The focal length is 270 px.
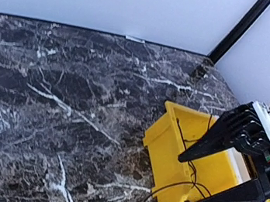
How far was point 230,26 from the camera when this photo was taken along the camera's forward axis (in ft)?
2.754

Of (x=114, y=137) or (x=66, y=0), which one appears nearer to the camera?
(x=114, y=137)

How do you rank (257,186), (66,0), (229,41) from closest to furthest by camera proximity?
(257,186) < (66,0) < (229,41)

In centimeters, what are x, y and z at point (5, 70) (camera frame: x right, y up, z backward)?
(-19.6, 4.4, -36.7)

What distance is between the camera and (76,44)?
0.508 metres

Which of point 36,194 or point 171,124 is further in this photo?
point 171,124

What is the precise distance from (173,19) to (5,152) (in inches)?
22.22

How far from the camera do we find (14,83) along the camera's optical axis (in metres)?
0.363

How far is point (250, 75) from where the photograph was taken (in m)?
0.847

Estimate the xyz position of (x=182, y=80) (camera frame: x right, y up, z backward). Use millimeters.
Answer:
(118, 49, -659)

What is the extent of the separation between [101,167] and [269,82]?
661 mm

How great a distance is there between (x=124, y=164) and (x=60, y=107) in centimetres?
12.8

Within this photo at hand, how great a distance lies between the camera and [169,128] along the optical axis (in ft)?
1.304

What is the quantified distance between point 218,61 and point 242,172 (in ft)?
1.915

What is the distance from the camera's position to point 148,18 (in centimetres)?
66.1

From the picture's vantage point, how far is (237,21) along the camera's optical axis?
83.4cm

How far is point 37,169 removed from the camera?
308 millimetres

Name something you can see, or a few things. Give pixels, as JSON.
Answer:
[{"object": "yellow bin", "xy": [177, 153]}]
